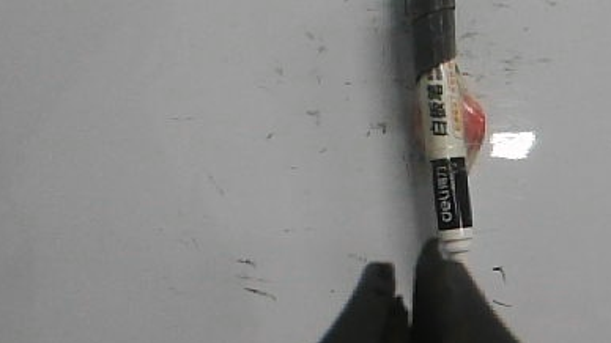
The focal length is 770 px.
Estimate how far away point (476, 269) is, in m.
0.32
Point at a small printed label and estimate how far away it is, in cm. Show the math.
Pixel: (451, 184)
Edge pixels: (447, 160), (455, 228)
Size in pixels = √((455 − 447)² + (228 − 160)²) = 68 px
Real size ≈ 2.7 cm
Distance from the camera = focal length × real size / size in pixels = 770 × 2.7 / 68 = 30.6 cm
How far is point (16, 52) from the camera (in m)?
0.33
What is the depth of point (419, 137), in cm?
31.4
